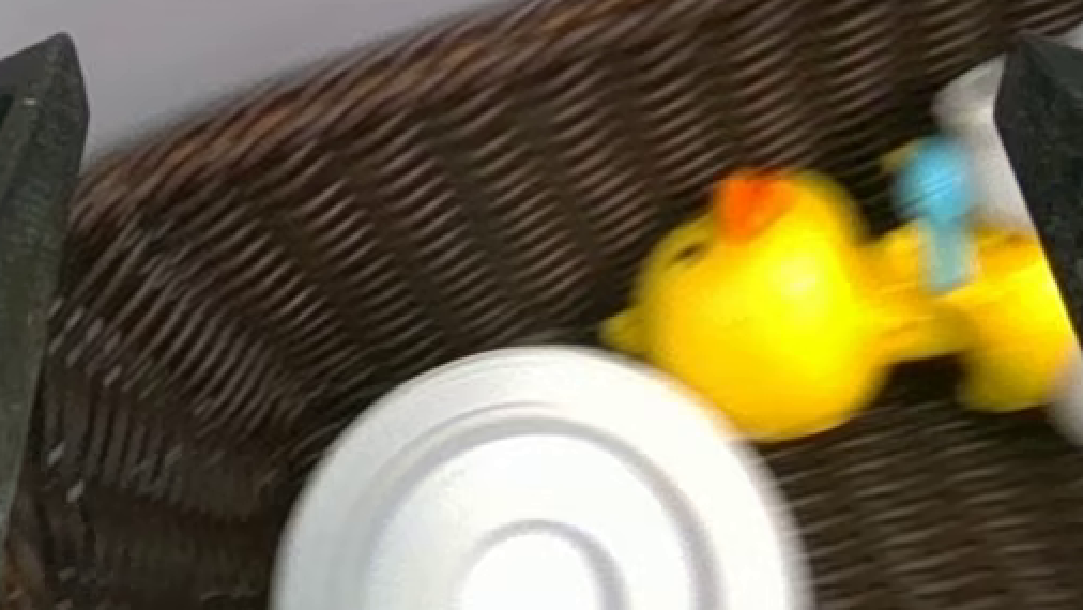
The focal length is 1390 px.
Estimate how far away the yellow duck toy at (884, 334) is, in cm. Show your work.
Actual size ≈ 8.9 cm
Edge pixels: (644, 263), (1059, 387)
Apparent size = √((1059 − 644)² + (387 − 263)²) = 433 px
Distance from the camera = focal length × actual size ÷ apparent size = 1390 × 8.9 ÷ 433 = 28.6 cm
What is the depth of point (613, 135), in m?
0.302
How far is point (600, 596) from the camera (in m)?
0.286
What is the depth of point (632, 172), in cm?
31.3
